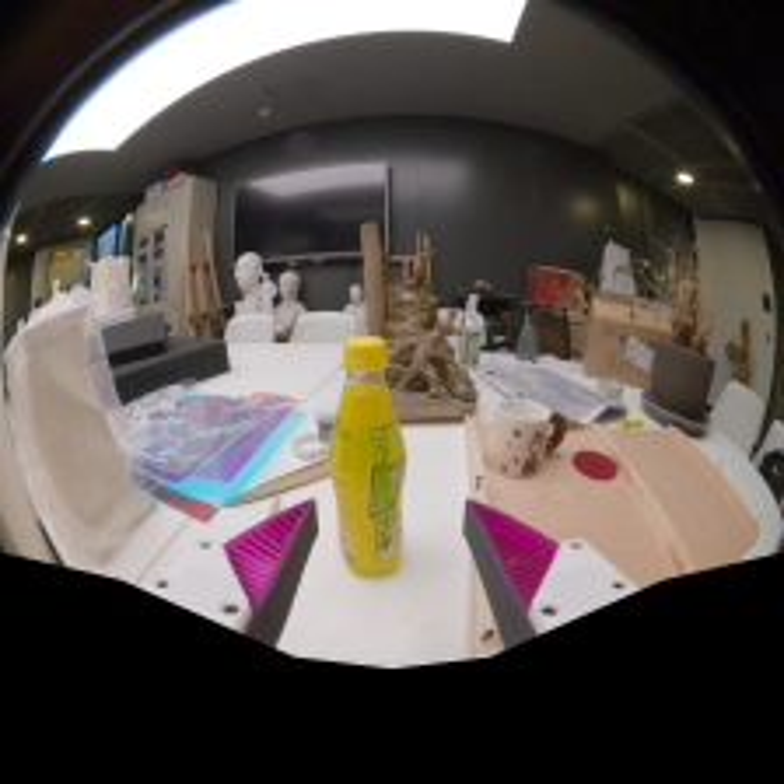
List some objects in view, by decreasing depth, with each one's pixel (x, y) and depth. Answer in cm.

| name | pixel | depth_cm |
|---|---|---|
| white bust sculpture | [288, 309] | 241.4 |
| white bust sculpture | [267, 292] | 232.8 |
| black television | [306, 215] | 225.2 |
| white bust sculpture | [246, 267] | 220.0 |
| clear pump bottle | [526, 344] | 101.2 |
| black box | [183, 358] | 73.5 |
| wooden board | [411, 407] | 57.6 |
| red round coaster | [593, 463] | 42.6 |
| white patterned mug | [523, 432] | 39.0 |
| colorful iridescent sheet | [197, 453] | 38.8 |
| yellow bottle | [365, 442] | 21.3 |

